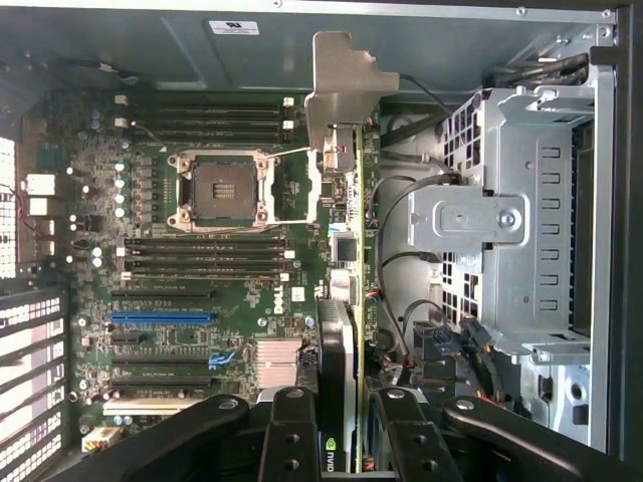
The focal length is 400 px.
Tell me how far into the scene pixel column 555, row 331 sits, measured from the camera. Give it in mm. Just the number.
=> 290
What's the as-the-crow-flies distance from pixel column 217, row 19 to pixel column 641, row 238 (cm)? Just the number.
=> 28.3
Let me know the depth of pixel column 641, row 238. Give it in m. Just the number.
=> 0.225
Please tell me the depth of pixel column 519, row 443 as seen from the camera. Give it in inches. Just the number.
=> 3.4
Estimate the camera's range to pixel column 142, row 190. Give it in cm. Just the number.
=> 35.7
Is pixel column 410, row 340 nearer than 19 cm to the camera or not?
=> No
